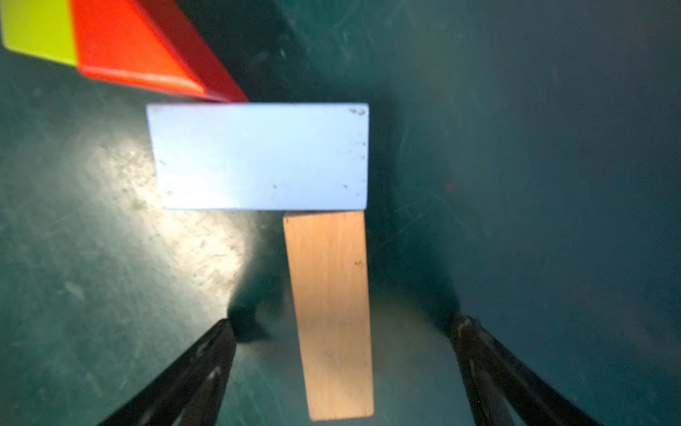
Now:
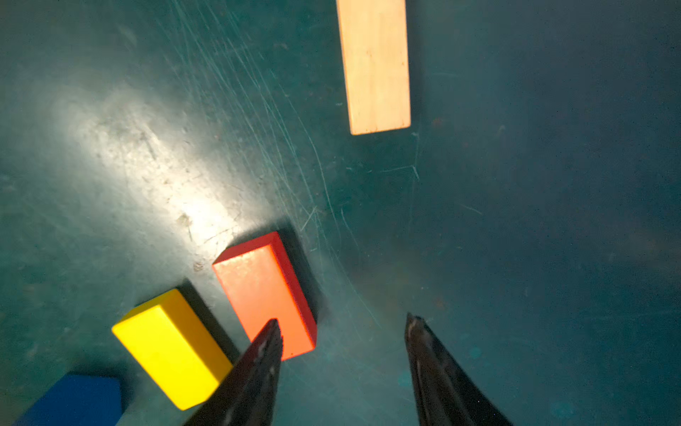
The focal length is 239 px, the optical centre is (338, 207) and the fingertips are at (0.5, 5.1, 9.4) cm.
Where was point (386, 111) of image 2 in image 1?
[346, 402]
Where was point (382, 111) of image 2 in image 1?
[342, 403]
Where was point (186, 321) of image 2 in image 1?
out of view
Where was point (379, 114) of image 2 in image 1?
[339, 406]
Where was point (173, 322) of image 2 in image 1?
out of view
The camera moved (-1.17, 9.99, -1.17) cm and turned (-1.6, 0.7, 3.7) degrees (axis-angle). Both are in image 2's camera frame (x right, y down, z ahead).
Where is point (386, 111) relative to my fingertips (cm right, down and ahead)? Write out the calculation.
In image 1: (346, 402)
Lens distortion: small
Without the rotation = (346, 402) rotated by (1.6, -0.7, -3.7) degrees = (355, 390)
Shift in y = 390 − 111 = 279 px
Pixels from centre = 390 − 207 = 183 px
Depth = (focal length × move down − pixels from centre × move ahead) / shift = (239 × 9.99 − 183 × (-1.17)) / 279 = (2387.61 − (-214.11)) / 279 = 2601.72 / 279 = 9.3 cm
Right of the camera ≈ 1.9 cm
Down from the camera ≈ -3.5 cm
From the fingertips = (right, down, depth) − fingertips = (1.9, -3.5, 9.3) − (0.5, 5.1, 9.4) = (1.4, -8.6, -0.1) cm
Is that point where the fingertips would close? no
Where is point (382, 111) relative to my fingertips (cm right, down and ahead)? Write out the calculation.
In image 1: (342, 403)
Lens distortion: small
Without the rotation = (342, 403) rotated by (1.6, -0.7, -3.7) degrees = (351, 391)
Shift in y = 391 − 111 = 280 px
Pixels from centre = 391 − 207 = 184 px
Depth = (focal length × move down − pixels from centre × move ahead) / shift = (239 × 9.99 − 184 × (-1.17)) / 280 = (2387.61 − (-215.28)) / 280 = 2602.89 / 280 = 9.3 cm
Right of the camera ≈ 1.7 cm
Down from the camera ≈ -3.5 cm
From the fingertips = (right, down, depth) − fingertips = (1.7, -3.5, 9.3) − (0.5, 5.1, 9.4) = (1.2, -8.6, -0.1) cm
Is that point where the fingertips would close? no
